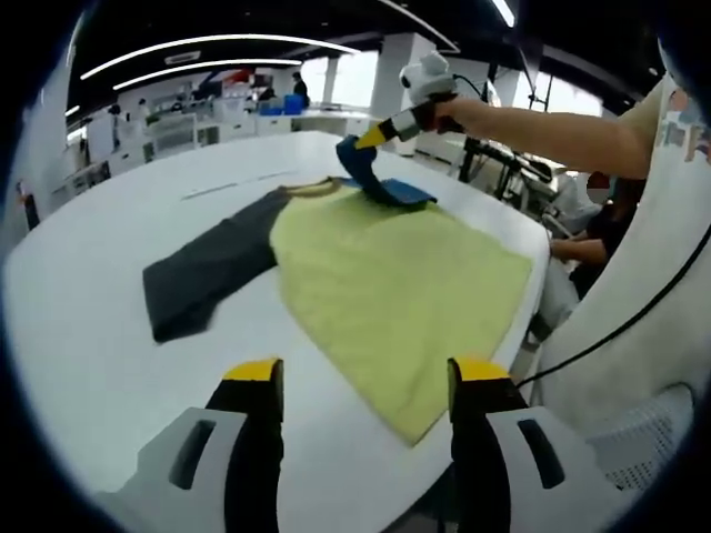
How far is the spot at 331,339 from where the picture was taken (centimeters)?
The depth is 20 cm.
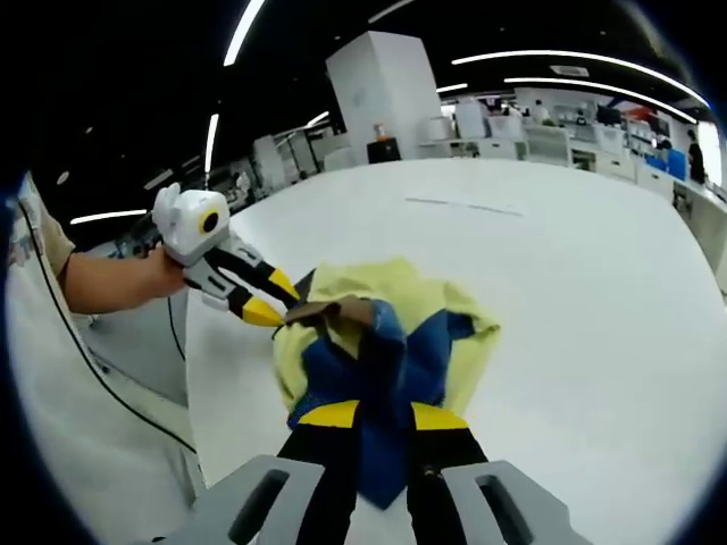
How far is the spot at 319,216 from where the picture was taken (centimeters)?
The depth is 65 cm.
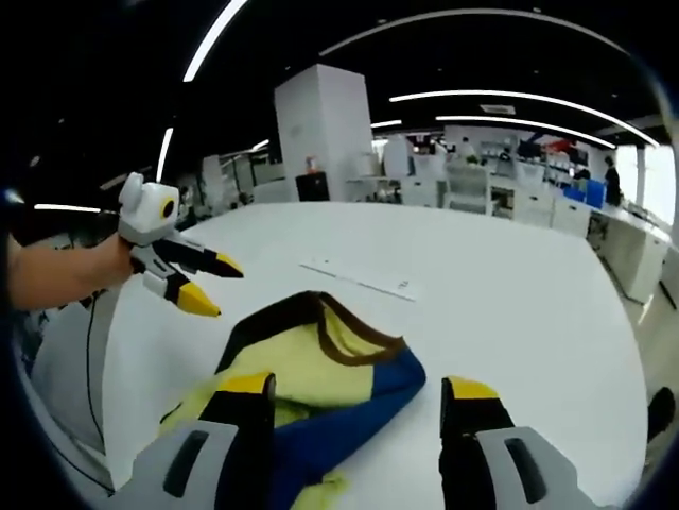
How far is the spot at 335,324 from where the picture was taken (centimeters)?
The depth is 29 cm.
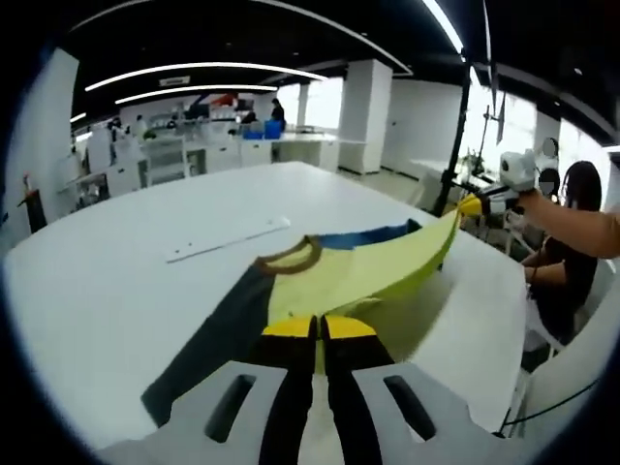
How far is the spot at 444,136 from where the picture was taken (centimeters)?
The depth is 344 cm.
